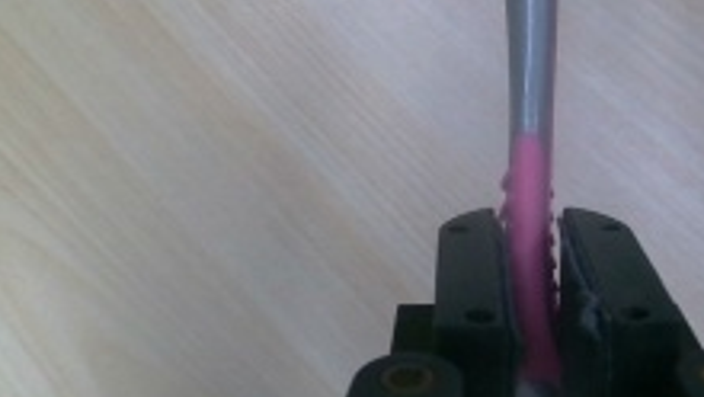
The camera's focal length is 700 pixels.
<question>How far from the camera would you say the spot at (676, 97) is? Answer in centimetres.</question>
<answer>15.3 centimetres</answer>
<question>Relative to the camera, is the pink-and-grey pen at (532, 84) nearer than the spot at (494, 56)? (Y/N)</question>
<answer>Y</answer>
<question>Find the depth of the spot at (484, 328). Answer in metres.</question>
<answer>0.074 metres</answer>
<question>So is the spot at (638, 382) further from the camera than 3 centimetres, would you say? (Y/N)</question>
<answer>Y</answer>
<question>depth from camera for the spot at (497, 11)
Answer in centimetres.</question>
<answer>16.6 centimetres</answer>
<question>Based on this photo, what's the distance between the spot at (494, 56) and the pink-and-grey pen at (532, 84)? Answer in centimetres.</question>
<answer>7.9 centimetres</answer>
